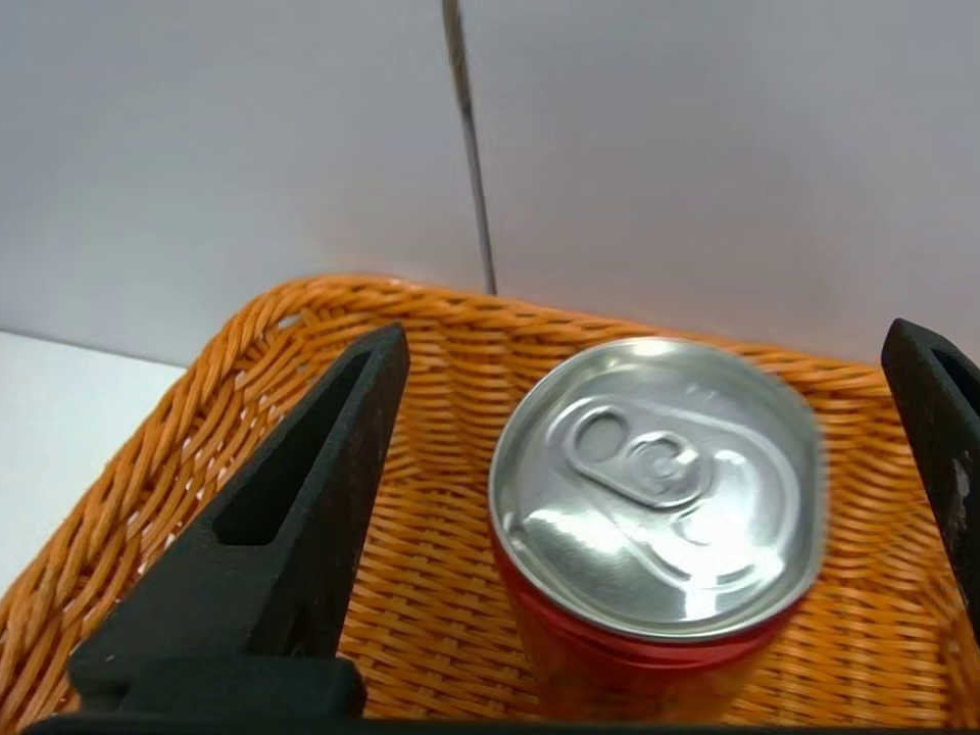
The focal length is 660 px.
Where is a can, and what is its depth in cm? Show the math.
Pixel: (659, 491)
Edges: (490, 527), (822, 531)
Span in pixels = √((822 - 490)² + (531 - 527)²) = 332 px
True span ≈ 5.1 cm
Depth = focal length · true span / span in pixels = 660 · 5.1 / 332 = 10.1 cm
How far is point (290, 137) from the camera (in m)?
0.21
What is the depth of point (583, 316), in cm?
22.5
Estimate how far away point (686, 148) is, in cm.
18.6
